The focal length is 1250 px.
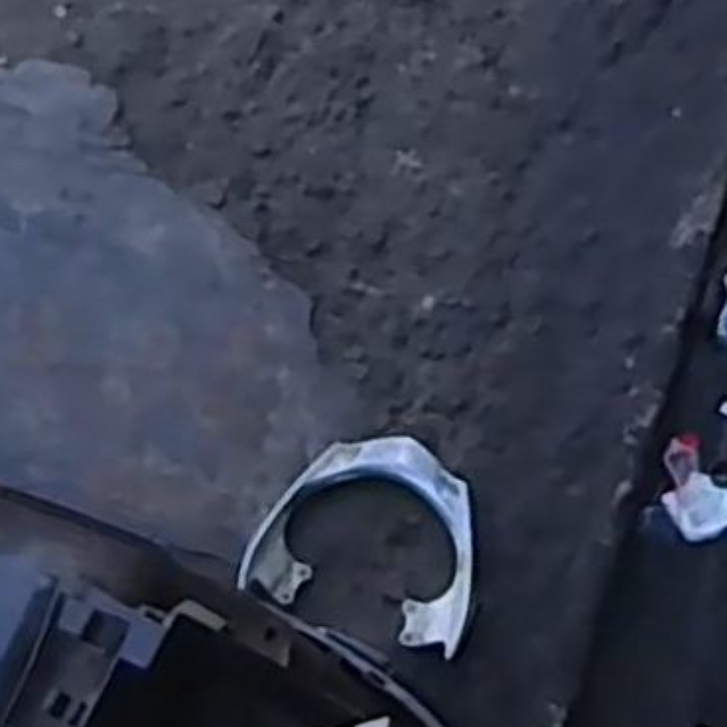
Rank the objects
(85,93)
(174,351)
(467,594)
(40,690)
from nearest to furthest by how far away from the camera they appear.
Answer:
(40,690) → (467,594) → (174,351) → (85,93)

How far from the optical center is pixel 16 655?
707 mm

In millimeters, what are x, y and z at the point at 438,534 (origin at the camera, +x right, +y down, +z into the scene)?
(88, 204, 1484)

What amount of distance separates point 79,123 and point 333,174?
1.186ft

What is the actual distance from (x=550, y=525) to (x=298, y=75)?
28.62 inches

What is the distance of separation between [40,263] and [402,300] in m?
0.473

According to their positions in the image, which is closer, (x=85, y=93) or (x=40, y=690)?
(x=40, y=690)

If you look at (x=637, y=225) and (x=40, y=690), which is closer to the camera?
(x=40, y=690)

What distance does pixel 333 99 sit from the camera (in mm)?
1782

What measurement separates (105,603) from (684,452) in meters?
1.006

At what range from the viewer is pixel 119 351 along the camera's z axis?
157.3 cm

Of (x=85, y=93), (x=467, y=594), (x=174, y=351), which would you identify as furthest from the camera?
(x=85, y=93)

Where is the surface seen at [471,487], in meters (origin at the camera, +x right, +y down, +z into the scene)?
(0.129, 0.150, 1.516)

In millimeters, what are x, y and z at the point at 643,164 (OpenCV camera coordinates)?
(362, -256, 1733)

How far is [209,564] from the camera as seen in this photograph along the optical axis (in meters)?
1.443

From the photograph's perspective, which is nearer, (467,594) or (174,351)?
(467,594)

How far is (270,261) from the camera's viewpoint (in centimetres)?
165.9

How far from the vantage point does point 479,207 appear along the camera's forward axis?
170.8 centimetres

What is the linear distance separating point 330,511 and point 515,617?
0.249 m

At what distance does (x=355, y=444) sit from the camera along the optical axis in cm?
151.7

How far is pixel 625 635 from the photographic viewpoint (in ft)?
4.782

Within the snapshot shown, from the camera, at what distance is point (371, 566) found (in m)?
1.477

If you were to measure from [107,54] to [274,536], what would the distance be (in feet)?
2.554
